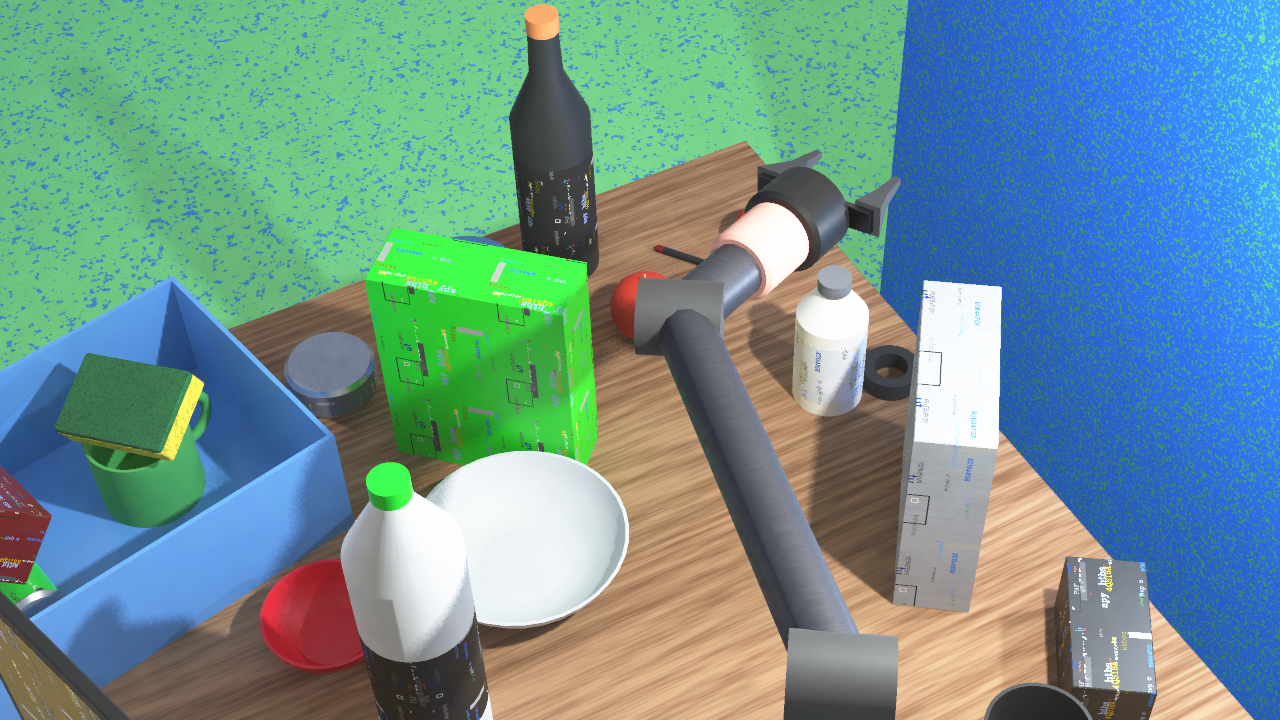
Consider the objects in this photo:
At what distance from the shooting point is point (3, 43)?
126.12 inches

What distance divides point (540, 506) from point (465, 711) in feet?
0.84

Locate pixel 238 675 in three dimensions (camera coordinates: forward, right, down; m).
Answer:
(1.492, -0.332, 0.261)

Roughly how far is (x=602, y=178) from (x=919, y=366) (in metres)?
1.55

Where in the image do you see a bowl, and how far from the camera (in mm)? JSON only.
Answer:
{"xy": [312, 619], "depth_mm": 1524}

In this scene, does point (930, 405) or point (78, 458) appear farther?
point (78, 458)

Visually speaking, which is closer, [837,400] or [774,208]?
[774,208]

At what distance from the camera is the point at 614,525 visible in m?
1.55

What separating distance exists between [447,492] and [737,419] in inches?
20.42

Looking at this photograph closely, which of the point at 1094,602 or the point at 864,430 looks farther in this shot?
the point at 864,430

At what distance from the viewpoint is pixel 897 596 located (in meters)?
1.51

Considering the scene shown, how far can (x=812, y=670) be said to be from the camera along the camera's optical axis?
94.1cm

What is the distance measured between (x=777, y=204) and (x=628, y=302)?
42.8 cm

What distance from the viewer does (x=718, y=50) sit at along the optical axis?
3.13 metres

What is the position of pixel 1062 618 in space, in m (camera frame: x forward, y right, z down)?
(1.460, 0.342, 0.209)

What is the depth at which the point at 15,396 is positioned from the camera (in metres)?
1.59

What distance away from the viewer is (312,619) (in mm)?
1524

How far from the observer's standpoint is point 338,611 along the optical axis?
1528 mm
